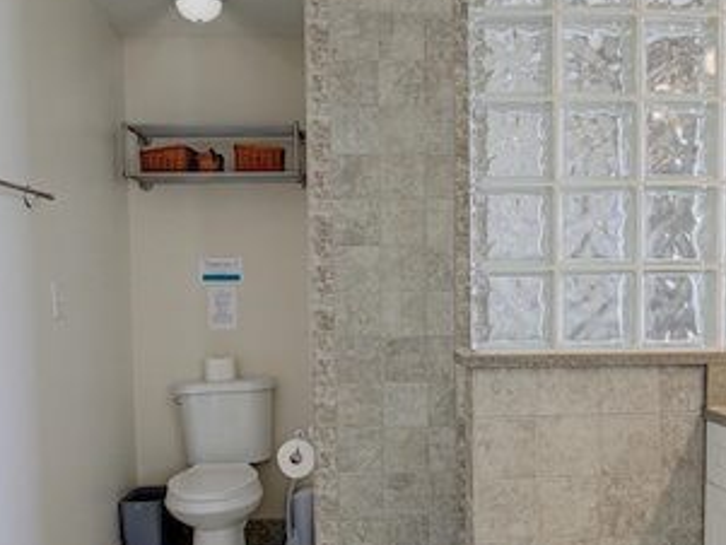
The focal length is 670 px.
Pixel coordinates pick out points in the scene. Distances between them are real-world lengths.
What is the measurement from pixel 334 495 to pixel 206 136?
1.78 metres

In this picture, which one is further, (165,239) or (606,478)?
(165,239)

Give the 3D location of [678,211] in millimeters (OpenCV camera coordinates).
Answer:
(799, -150, 1667)

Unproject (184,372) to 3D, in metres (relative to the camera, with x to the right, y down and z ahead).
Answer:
(-0.85, 0.49, 3.24)

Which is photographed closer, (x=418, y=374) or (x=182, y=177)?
(x=418, y=374)

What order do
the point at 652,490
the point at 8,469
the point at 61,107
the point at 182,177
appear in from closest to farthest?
the point at 652,490 < the point at 8,469 < the point at 61,107 < the point at 182,177

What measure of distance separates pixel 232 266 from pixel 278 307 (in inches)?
11.5

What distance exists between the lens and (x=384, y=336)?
239cm

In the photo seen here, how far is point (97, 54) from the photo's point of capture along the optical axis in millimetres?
2942

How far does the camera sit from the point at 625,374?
162 cm

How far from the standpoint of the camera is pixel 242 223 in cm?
327

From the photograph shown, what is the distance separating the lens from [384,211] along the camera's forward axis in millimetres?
2399

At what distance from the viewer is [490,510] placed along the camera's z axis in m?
1.63

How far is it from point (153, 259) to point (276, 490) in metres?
1.26

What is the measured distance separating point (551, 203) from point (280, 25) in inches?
75.6

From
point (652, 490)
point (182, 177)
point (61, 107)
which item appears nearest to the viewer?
point (652, 490)

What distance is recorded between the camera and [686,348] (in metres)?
1.64

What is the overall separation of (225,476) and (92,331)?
2.62 ft

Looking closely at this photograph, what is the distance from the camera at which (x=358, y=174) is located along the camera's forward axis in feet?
7.87

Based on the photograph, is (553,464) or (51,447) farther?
(51,447)

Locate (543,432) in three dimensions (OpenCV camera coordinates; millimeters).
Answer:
(455, 405, 1631)

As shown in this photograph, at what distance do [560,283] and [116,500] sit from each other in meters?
2.24

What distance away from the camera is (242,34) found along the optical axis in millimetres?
3256
